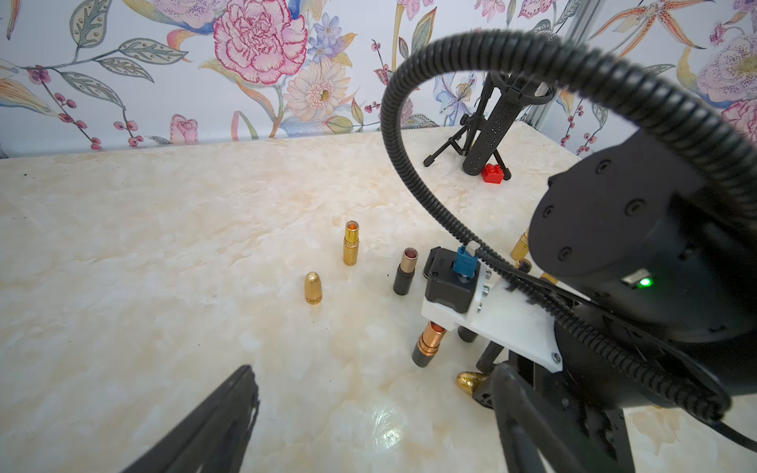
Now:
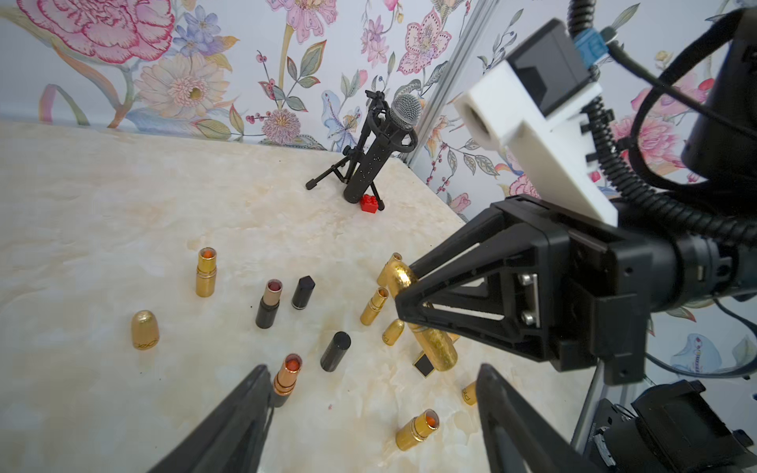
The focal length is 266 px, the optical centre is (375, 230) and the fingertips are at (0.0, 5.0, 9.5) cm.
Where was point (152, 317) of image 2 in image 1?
[317, 278]
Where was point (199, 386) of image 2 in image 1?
[355, 338]
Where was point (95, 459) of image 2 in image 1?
[293, 380]
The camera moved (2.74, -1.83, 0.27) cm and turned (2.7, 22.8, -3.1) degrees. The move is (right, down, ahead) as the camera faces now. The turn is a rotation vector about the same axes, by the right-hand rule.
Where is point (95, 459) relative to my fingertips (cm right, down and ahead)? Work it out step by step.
Match in image 1: (293, 380)
Lens distortion: small, but non-square pixels can throw off triangulation
Depth by eye ≈ 18.8 cm
Right of the camera ≈ -19.8 cm
Down from the camera ≈ 15.3 cm
Offset = (right, down, depth) - fingertips = (-19.8, 15.3, 18.8) - (0.0, 5.0, 9.5) = (-19.8, 10.3, 9.3) cm
Is that point where the fingertips would close? no
